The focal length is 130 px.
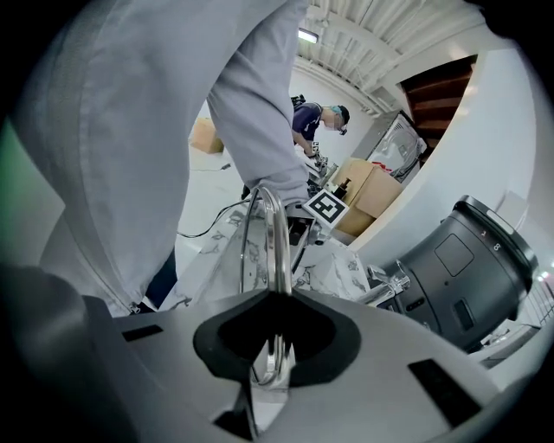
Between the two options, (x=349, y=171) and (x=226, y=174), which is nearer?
(x=349, y=171)

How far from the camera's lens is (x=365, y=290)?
0.326 m

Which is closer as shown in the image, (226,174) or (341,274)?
(341,274)

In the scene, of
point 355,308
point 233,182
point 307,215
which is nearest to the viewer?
point 355,308

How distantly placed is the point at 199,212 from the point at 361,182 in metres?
1.621

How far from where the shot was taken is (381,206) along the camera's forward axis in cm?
68.5

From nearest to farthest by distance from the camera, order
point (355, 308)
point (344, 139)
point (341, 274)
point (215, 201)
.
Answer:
point (355, 308), point (341, 274), point (215, 201), point (344, 139)

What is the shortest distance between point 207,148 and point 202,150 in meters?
0.130

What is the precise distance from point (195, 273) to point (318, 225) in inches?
8.34

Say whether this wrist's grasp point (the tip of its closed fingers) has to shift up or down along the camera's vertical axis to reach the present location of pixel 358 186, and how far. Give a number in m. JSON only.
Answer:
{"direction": "up", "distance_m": 0.280}

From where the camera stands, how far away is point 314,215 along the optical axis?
21.9 cm

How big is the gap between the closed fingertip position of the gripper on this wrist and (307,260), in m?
0.420

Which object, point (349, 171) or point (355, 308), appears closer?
point (355, 308)

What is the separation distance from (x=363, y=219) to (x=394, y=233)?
213mm

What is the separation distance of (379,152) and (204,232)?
84.57 inches

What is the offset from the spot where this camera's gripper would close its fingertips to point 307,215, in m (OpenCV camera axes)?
(0.055, -0.066, 0.112)

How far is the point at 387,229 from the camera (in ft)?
2.120

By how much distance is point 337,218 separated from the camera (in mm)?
215

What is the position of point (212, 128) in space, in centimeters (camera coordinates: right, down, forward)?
(-138.9, -197.1, 217.5)

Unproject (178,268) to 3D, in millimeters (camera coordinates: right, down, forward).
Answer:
(-843, 379, 899)

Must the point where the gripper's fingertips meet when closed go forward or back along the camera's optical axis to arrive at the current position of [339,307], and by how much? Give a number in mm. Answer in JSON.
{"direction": "back", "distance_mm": 39}

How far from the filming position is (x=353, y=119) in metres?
2.391

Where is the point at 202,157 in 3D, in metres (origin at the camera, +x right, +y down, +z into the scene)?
(-1.637, -1.423, 2.379)

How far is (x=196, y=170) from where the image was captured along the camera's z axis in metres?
1.990

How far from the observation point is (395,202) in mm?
628

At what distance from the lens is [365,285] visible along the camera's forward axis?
34.1 centimetres

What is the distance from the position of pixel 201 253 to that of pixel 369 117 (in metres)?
4.094
